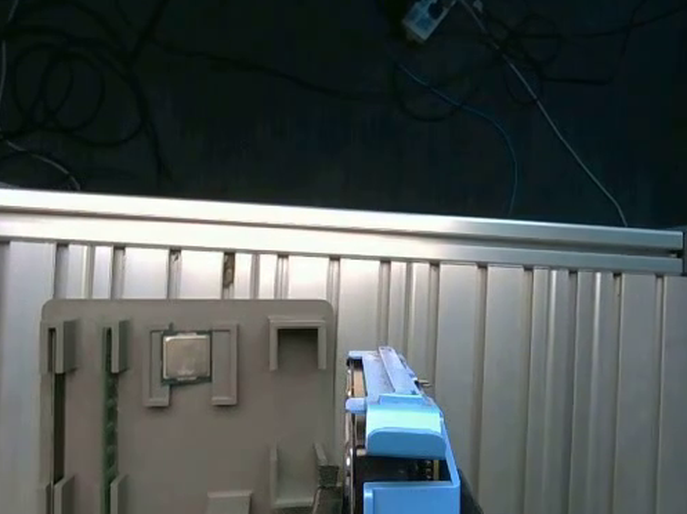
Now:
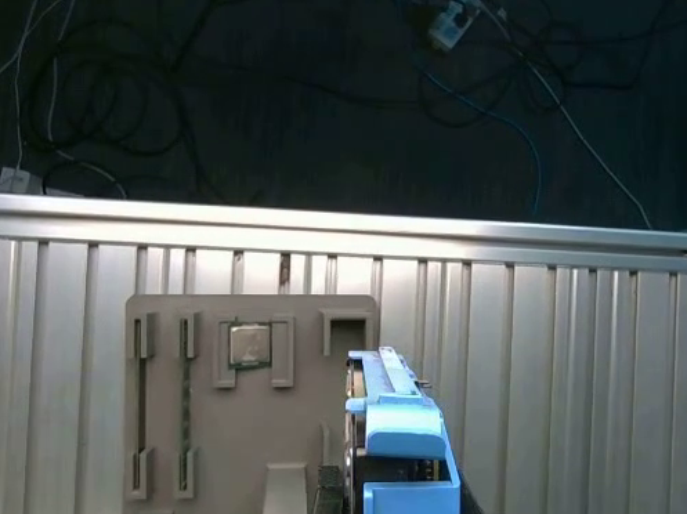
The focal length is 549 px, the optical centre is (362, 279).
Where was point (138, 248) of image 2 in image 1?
[58, 245]
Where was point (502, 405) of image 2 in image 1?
[473, 422]
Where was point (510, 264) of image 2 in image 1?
[483, 265]
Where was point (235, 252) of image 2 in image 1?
[171, 250]
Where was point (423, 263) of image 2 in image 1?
[386, 263]
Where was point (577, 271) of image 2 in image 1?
[556, 273]
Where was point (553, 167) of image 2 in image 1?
[530, 164]
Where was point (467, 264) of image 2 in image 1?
[435, 265]
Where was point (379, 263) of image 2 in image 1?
[336, 263]
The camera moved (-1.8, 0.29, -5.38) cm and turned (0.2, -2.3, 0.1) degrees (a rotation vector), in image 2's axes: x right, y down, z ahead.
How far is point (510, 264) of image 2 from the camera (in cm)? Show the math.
Same point in image 1: (483, 265)
Lens distortion: small
Without the rotation = (483, 265) rotated by (-0.2, 2.3, -0.1) degrees = (506, 267)
Parallax in x = 506 - 510 = -4 px, too small to triangulate
Depth by eye ≈ 49.3 cm
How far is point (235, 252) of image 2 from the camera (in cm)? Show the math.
Same point in image 1: (171, 250)
Lens distortion: small
Without the rotation = (171, 250) rotated by (-0.2, 2.3, -0.1) degrees = (195, 253)
Parallax in x = 195 - 235 = -40 px
Pixels from centre = 195 - 362 = -167 px
Depth = (focal length * move right - pixels from centre * move ahead) / parallax = (549 * (-1.8) - (-167) * (-5.38)) / (-40) = (-988.2 - 898.46) / (-40) = -1886.66 / (-40) = 47.2 cm
